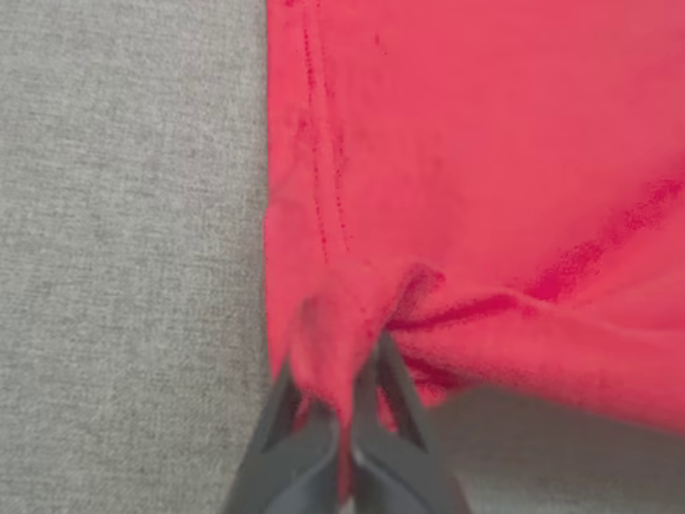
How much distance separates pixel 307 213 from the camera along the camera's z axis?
0.168 metres

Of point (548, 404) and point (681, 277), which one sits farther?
point (681, 277)

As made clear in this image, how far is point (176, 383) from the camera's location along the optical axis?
15.1cm

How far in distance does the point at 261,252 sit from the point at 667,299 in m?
0.107

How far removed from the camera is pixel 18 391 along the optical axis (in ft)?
0.475

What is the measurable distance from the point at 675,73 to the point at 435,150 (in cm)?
9.9

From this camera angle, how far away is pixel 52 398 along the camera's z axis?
0.477 ft

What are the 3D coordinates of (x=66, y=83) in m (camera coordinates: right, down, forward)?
(-0.073, -0.046, 0.186)

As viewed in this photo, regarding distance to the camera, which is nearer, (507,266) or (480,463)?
(480,463)

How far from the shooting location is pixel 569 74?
222 millimetres

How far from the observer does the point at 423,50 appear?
21.6 centimetres

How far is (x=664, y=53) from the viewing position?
236mm

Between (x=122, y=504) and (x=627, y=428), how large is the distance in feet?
0.385

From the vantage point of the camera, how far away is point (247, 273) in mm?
166

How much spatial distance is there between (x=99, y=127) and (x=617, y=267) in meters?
0.143

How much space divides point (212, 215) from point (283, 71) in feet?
0.166

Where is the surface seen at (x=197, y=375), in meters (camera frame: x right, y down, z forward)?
(-0.032, 0.026, 0.152)

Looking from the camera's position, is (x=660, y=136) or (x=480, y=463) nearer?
(x=480, y=463)

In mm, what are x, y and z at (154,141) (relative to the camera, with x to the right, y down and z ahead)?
(-49, -30, 181)

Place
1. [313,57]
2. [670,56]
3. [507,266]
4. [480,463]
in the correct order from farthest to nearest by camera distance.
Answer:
[670,56], [313,57], [507,266], [480,463]

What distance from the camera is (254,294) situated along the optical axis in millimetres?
164

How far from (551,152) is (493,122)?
0.064 feet

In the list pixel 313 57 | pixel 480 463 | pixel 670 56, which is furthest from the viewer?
pixel 670 56
